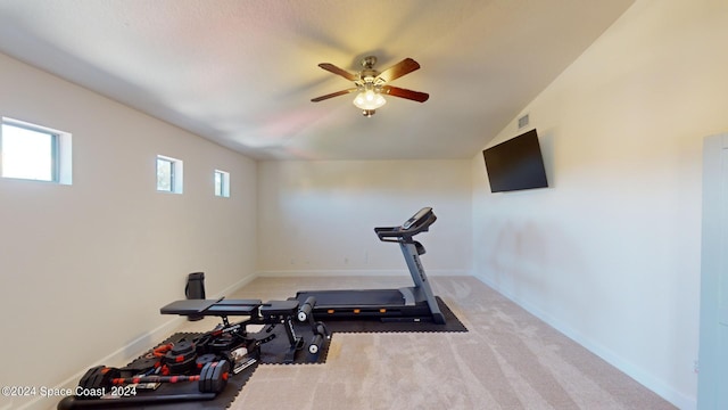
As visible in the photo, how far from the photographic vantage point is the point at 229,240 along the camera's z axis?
4.98m

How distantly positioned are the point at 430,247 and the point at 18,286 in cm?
548

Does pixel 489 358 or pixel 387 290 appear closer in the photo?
pixel 489 358

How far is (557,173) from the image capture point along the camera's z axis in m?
3.41

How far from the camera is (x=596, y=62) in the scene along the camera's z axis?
283cm

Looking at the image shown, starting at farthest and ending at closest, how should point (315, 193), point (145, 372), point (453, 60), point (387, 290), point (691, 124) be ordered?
point (315, 193)
point (387, 290)
point (453, 60)
point (145, 372)
point (691, 124)

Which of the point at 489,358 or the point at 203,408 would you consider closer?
the point at 203,408

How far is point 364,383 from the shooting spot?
238 centimetres

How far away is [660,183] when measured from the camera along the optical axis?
2.23m

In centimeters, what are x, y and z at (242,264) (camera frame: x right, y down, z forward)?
(-217, 107, 544)

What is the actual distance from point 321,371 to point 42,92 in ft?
9.52

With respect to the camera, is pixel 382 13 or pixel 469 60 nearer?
pixel 382 13

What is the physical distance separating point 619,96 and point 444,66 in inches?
59.5

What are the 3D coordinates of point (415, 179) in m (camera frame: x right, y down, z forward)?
(1.05, -0.52, 6.17)

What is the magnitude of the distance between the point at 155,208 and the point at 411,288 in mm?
3273

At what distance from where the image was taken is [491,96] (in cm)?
371

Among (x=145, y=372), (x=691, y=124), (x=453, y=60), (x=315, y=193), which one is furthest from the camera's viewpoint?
(x=315, y=193)

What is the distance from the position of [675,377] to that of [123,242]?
4515 mm

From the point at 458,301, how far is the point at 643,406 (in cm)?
241

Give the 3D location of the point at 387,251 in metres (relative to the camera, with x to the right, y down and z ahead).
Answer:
(0.47, 0.93, 6.11)

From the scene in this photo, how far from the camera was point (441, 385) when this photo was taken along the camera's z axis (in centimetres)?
235

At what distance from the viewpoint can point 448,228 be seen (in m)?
6.12

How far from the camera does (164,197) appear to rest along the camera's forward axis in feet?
11.2
